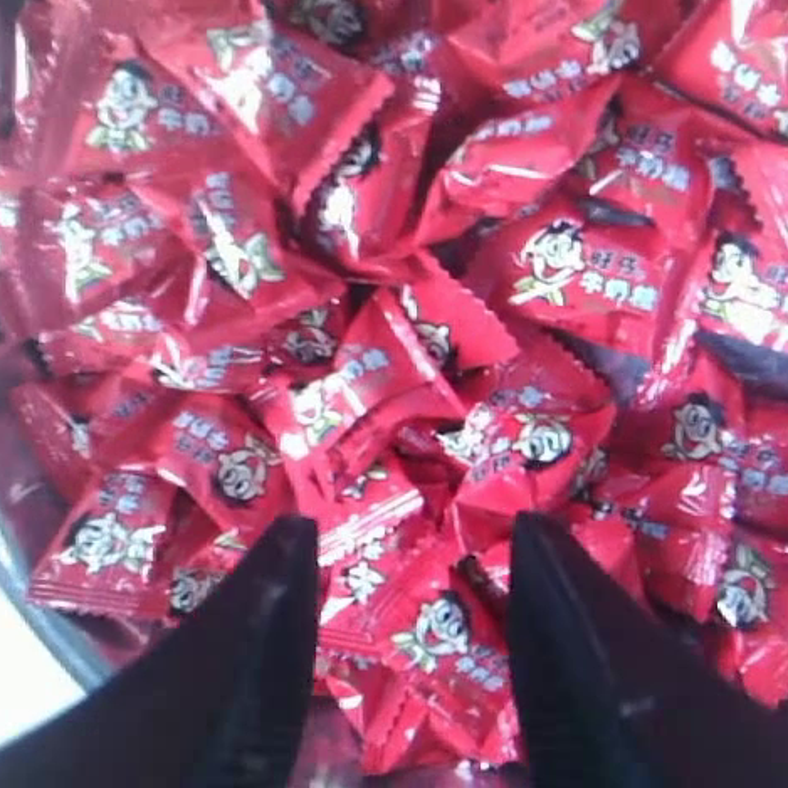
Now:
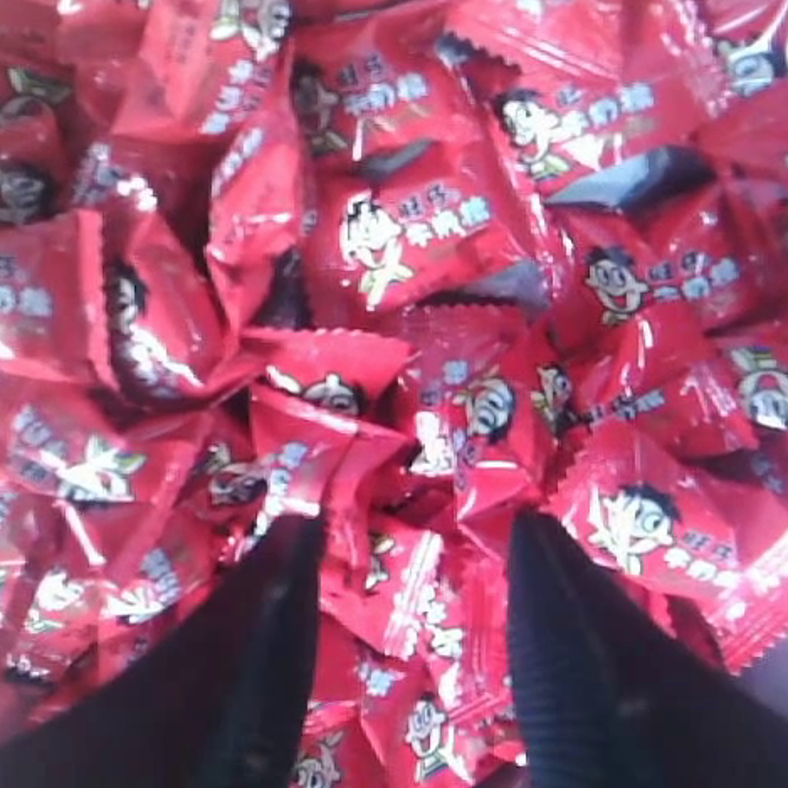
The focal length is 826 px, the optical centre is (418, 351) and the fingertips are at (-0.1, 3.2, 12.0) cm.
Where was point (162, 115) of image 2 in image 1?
[489, 53]
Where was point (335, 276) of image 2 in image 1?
[505, 260]
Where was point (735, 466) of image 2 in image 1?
[671, 624]
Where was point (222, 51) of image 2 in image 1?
[570, 45]
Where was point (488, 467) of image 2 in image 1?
[507, 481]
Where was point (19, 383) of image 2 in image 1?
[232, 152]
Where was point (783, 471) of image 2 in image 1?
[704, 655]
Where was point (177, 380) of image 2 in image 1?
[343, 242]
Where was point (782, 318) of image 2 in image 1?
out of view
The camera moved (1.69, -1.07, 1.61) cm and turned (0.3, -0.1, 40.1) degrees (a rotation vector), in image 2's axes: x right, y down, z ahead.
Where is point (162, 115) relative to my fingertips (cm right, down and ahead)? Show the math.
In image 1: (489, 53)
Lens distortion: small
With the camera's turn undone = (489, 53) rotated by (-0.3, 0.1, -40.1) degrees = (283, 81)
Parallax in x = 283 - 162 = 121 px
Pixels from centre = 283 - 418 = -135 px
Depth = (focal length * move right - pixels from centre * move ahead) / parallax = (826 * 1.69 - (-135) * 1.61) / 121 = (1395.94 - (-217.35)) / 121 = 1613.29 / 121 = 13.3 cm
Right of the camera = (x - centre x) * depth / focal length = (162 - 418) * 13.3 / 826 = -4.1 cm
Down from the camera = (y - centre y) * depth / focal length = (115 - 351) * 13.3 / 826 = -3.8 cm
From the fingertips = (right, down, depth) - fingertips = (-4.1, -3.8, 13.3) - (-0.1, 3.2, 12.0) = (-4.0, -7.0, 1.3) cm
If I closed now, would that point be between the fingertips? no
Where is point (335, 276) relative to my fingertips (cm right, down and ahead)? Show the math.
In image 1: (505, 260)
Lens distortion: small
With the camera's turn undone = (505, 260) rotated by (-0.3, 0.1, -40.1) degrees = (429, 229)
Parallax in x = 429 - 335 = 94 px
Pixels from centre = 429 - 418 = 11 px
Depth = (focal length * move right - pixels from centre * move ahead) / parallax = (826 * 1.69 - 11 * 1.61) / 94 = (1395.94 - 17.71) / 94 = 1378.23 / 94 = 14.7 cm
Right of the camera = (x - centre x) * depth / focal length = (335 - 418) * 14.7 / 826 = -1.5 cm
Down from the camera = (y - centre y) * depth / focal length = (276 - 351) * 14.7 / 826 = -1.3 cm
From the fingertips = (right, down, depth) - fingertips = (-1.5, -1.3, 14.7) - (-0.1, 3.2, 12.0) = (-1.4, -4.5, 2.7) cm
If I closed now, would that point be between the fingertips? no
